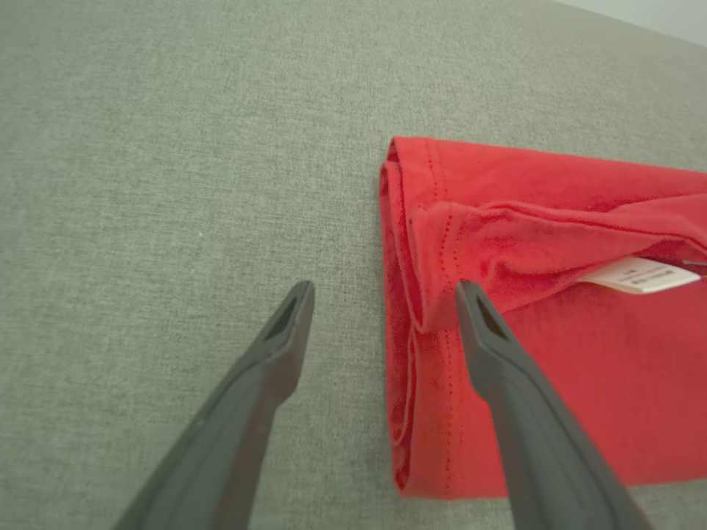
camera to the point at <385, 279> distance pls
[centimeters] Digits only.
13.1
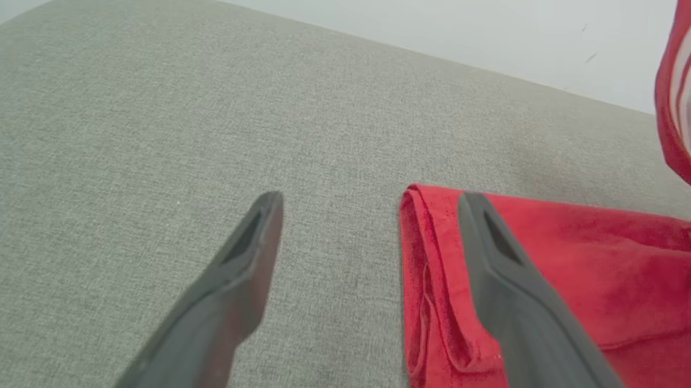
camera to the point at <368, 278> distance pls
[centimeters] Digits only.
21.7
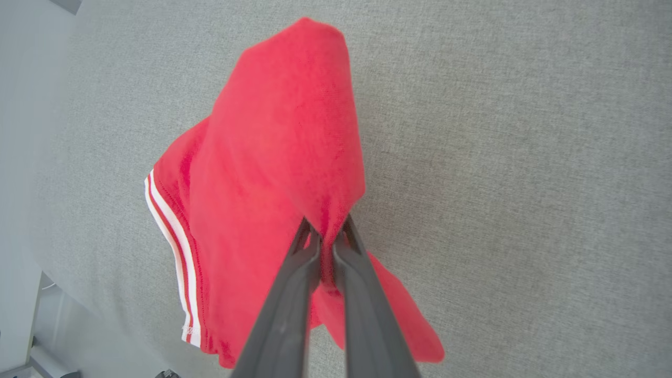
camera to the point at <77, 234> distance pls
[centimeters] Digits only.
30.6
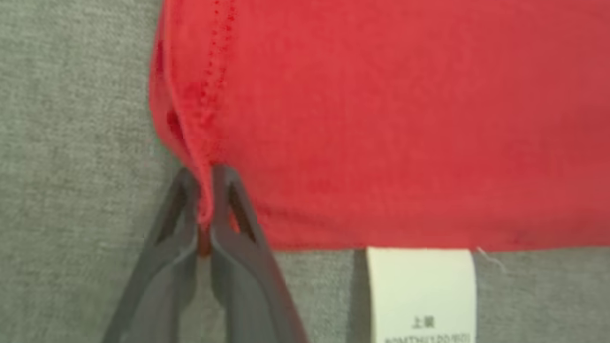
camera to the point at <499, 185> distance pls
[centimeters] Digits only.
12.4
